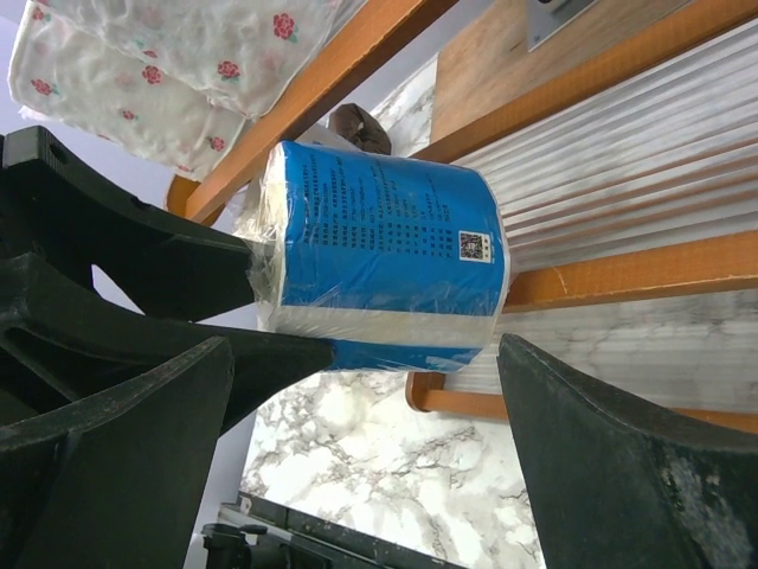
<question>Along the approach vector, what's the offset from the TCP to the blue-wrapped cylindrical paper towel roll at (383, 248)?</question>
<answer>48 mm</answer>
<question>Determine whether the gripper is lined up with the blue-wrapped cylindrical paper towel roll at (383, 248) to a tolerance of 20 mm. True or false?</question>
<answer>true</answer>
